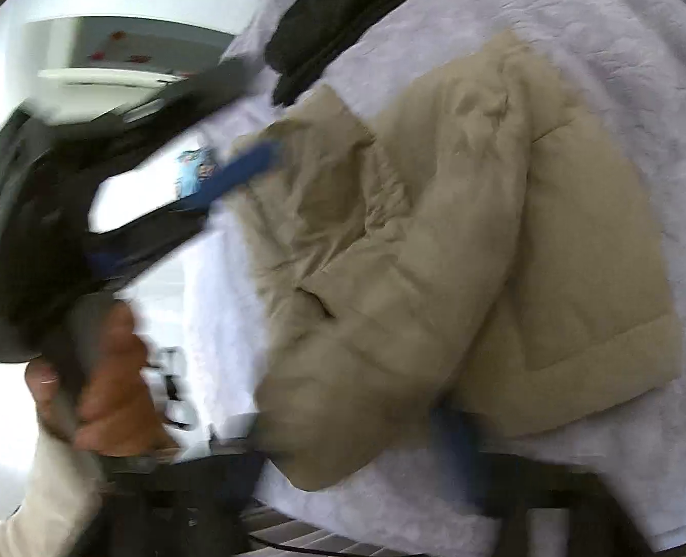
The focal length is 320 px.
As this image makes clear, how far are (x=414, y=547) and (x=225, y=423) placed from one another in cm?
58.5

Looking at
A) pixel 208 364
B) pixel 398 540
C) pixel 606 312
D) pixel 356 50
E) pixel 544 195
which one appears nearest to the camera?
pixel 606 312

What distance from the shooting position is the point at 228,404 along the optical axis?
25.08 inches

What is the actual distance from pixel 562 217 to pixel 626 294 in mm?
59

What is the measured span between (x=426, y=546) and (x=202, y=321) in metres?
0.808

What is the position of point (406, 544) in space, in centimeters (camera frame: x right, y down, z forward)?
(5.2, 23.0, 19.7)

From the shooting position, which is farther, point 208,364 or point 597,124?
point 208,364

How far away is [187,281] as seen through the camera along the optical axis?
1.042 meters

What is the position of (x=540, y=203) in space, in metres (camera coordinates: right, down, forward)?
(0.119, -0.049, 0.162)

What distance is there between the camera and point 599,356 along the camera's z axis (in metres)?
0.121

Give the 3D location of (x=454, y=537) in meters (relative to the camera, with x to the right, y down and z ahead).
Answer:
(0.083, 0.196, 0.168)

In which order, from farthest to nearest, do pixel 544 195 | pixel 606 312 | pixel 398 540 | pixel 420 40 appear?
pixel 420 40, pixel 398 540, pixel 544 195, pixel 606 312

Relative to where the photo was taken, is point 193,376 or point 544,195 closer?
point 544,195

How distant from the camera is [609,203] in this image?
12.8 cm

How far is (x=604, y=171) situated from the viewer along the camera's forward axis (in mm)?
132

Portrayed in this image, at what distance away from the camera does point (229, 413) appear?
63.2cm

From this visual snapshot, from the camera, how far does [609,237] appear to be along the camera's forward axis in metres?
0.127

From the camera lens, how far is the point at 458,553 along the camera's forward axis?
0.158 meters

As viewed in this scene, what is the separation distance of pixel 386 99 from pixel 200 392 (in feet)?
2.827

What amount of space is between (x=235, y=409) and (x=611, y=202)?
687 mm

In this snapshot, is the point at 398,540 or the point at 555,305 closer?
the point at 555,305

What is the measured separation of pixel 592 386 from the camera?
0.119 m

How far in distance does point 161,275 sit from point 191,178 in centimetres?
103.0
